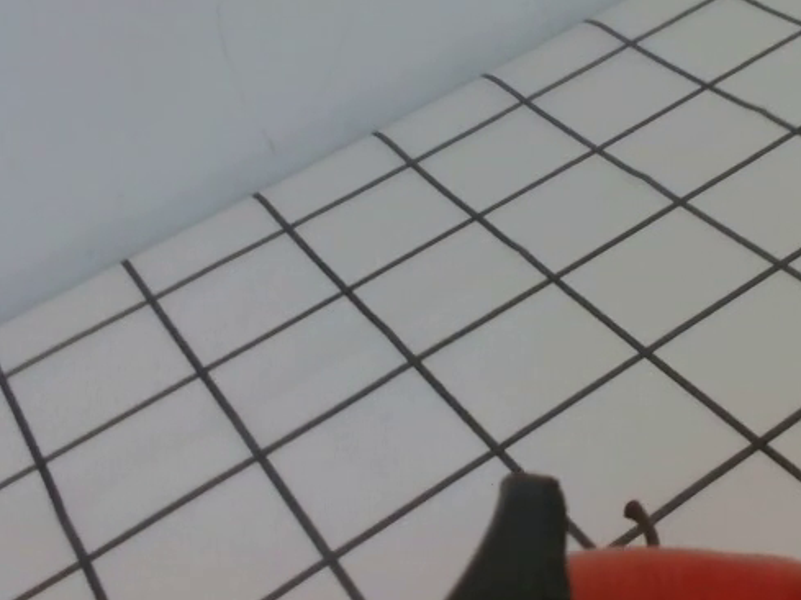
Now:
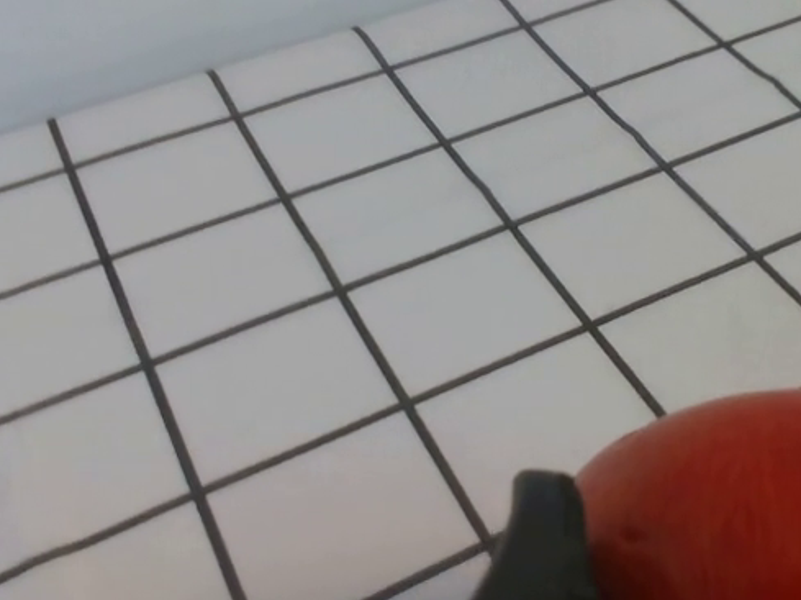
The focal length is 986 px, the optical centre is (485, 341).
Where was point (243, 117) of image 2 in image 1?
[157, 299]
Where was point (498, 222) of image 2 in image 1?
[402, 360]
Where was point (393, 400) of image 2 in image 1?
[319, 555]
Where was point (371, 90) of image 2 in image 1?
[274, 251]
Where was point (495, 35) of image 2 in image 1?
[385, 176]
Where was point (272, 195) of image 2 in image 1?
[190, 372]
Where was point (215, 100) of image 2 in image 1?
[130, 288]
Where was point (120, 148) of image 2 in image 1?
[46, 350]
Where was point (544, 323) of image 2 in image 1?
[453, 453]
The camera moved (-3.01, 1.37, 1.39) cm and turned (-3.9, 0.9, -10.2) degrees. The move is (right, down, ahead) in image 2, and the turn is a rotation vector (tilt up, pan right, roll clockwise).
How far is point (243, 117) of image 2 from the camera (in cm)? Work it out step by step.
In image 1: (157, 299)
Lens distortion: small
Without the rotation = (157, 299) rotated by (3.9, -0.9, 10.2) degrees = (156, 172)
Shift in x = 156 − 243 = -87 px
Pixels from centre = 156 − 485 = -329 px
Depth = (focal length × move right − pixels from centre × move ahead) / shift = (986 × (-3.01) − (-329) × 1.39) / (-87) = (-2967.86 − (-457.31)) / (-87) = -2510.55 / (-87) = 28.9 cm
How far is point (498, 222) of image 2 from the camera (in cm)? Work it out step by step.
In image 1: (402, 360)
Lens distortion: small
Without the rotation = (402, 360) rotated by (3.9, -0.9, 10.2) degrees = (390, 277)
Shift in x = 390 − 498 = -108 px
Pixels from centre = 390 − 485 = -95 px
Depth = (focal length × move right − pixels from centre × move ahead) / shift = (986 × (-3.01) − (-95) × 1.39) / (-108) = (-2967.86 − (-132.05)) / (-108) = -2835.81 / (-108) = 26.3 cm
